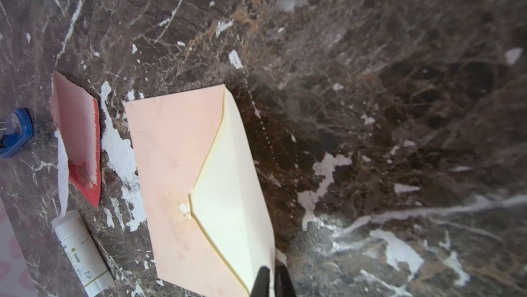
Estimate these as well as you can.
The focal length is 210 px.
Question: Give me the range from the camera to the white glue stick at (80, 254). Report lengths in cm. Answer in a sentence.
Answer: In this image, the depth of the white glue stick at (80, 254) is roughly 24.6 cm.

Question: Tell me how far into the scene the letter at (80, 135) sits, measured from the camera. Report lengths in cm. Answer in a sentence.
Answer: The z-distance from the camera to the letter at (80, 135) is 22.6 cm.

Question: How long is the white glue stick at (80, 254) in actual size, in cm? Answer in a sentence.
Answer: The length of the white glue stick at (80, 254) is about 9.5 cm.

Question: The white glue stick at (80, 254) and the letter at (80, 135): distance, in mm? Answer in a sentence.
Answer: Measured in 3D, the distance from the white glue stick at (80, 254) to the letter at (80, 135) is 134 mm.

